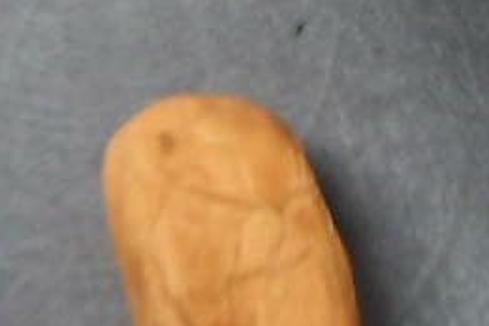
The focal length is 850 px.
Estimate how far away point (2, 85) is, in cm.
23.3
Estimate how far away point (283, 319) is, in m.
0.170
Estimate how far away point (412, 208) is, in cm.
22.6
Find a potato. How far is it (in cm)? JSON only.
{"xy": [234, 264], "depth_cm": 17.2}
